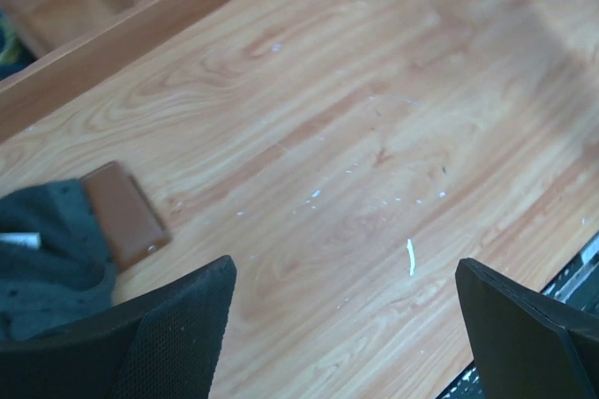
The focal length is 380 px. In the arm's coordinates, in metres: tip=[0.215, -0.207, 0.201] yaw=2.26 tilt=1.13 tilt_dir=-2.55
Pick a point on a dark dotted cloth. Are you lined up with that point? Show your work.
Dark dotted cloth: at (40, 287)
Spot straight below the gripper: (304, 288)
Error right in the image ≈ -0.184 m
Error up in the image ≈ -0.006 m
Image right, in the arm's axes = (cos(yaw), sin(yaw)) = (cos(2.26), sin(2.26)) = (-0.636, 0.772)
Image up, in the arm's axes = (-sin(yaw), cos(yaw)) = (-0.772, -0.636)
Move = error right × image right + error up × image up = -0.184 × (-0.636, 0.772) + (-0.006) × (-0.772, -0.636) = (0.122, -0.138) m
Goal = tip + move = (0.215, -0.207) + (0.122, -0.138) = (0.337, -0.345) m
Length of the move = √(0.122² + (-0.138)²) = 0.184 m
Lined up (within 0.02 m)? 0.184 ≥ 0.02, so no
